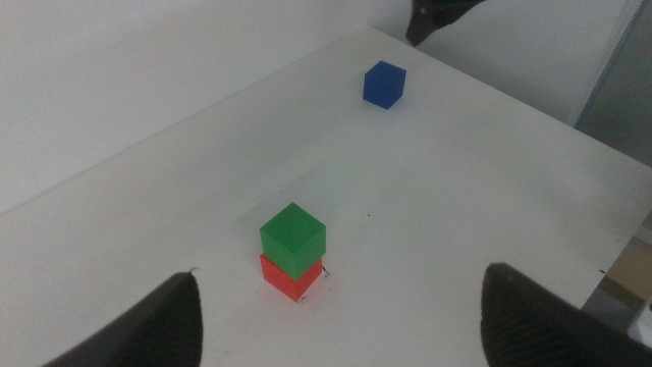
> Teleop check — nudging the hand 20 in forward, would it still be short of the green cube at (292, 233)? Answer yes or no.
no
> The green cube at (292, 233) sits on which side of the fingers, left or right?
Left, judging by the image.
